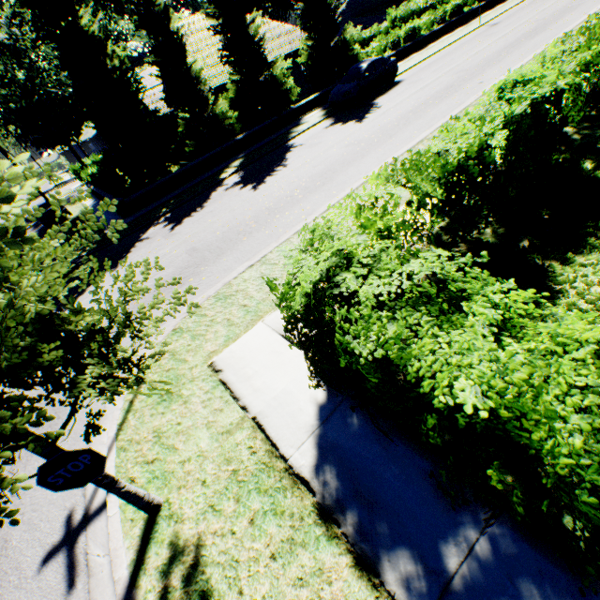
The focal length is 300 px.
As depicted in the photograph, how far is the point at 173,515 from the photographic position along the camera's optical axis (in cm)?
353

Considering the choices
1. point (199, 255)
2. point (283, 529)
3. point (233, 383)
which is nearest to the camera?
point (283, 529)

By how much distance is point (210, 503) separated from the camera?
3.48 m

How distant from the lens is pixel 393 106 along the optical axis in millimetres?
14367

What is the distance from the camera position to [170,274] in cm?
888

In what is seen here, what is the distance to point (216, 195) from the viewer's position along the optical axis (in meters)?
13.5

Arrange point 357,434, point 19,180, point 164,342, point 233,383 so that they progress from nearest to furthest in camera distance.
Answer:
point 19,180, point 164,342, point 357,434, point 233,383

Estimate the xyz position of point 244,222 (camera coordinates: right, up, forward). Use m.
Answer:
(-1.84, 2.55, 9.90)

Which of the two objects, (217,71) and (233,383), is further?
(217,71)

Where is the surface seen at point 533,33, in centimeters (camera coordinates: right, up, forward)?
(1212, 1382, 1555)

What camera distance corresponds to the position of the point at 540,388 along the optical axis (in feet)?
5.70

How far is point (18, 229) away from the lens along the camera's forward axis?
148cm

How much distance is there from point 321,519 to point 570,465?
2.27m

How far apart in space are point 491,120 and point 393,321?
13.4 feet

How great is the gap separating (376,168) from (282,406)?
8223 mm

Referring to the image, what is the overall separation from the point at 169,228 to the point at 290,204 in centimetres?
569

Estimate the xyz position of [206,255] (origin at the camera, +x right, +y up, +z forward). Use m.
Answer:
(-2.80, 1.33, 8.99)

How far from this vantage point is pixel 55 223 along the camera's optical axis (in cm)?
2347

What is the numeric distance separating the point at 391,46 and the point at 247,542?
31614mm

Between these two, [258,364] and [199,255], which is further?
[199,255]

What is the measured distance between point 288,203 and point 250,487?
826 centimetres

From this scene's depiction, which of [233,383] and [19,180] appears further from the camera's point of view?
[233,383]

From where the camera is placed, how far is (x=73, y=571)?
11.7 ft
